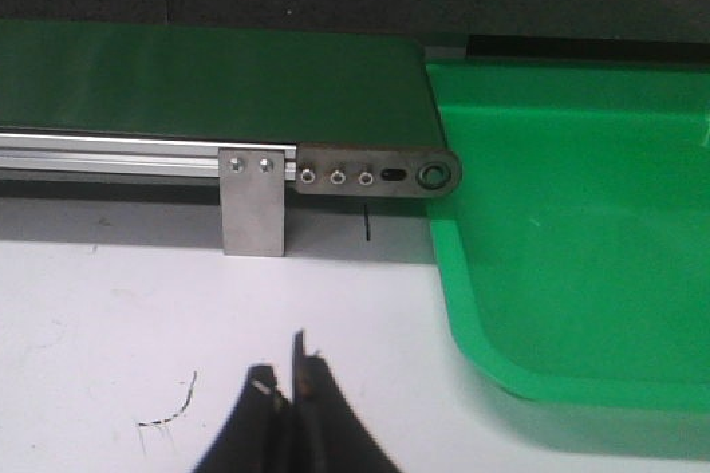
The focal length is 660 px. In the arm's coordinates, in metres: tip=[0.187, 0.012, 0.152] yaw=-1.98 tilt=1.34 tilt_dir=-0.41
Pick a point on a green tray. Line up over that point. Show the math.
Green tray: at (576, 233)
Where the gripper would land: below the image
Error right in the image ≈ 0.168 m
Error up in the image ≈ 0.241 m
Image right, in the arm's axes = (cos(yaw), sin(yaw)) = (cos(-1.98), sin(-1.98)) = (-0.398, -0.917)
Image up, in the arm's axes = (-sin(yaw), cos(yaw)) = (0.917, -0.398)
Move = error right × image right + error up × image up = 0.168 × (-0.398, -0.917) + 0.241 × (0.917, -0.398) = (0.154, -0.250) m
Target = tip + move = (0.187, 0.012) + (0.154, -0.250) = (0.341, -0.238) m
Distance to move = √(0.154² + (-0.250)²) = 0.294 m
Lined up already (within 0.02 m)? 0.294 ≥ 0.02, so no
